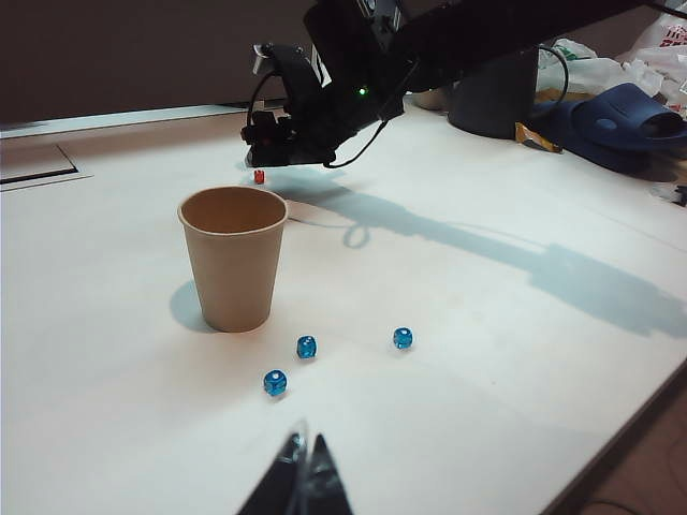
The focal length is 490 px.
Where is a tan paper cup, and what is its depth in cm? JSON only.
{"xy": [233, 259], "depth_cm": 32.7}
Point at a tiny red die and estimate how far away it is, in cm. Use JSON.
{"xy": [259, 177], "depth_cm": 60.6}
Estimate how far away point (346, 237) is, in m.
0.514
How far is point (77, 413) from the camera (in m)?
0.299
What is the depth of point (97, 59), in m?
0.635
